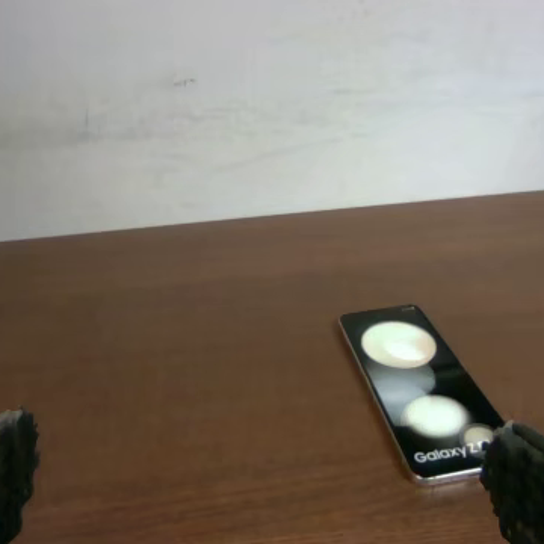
How far are the gripper fingertips from the phone? Reply in plain English.
=> About 0.25 metres straight-line.
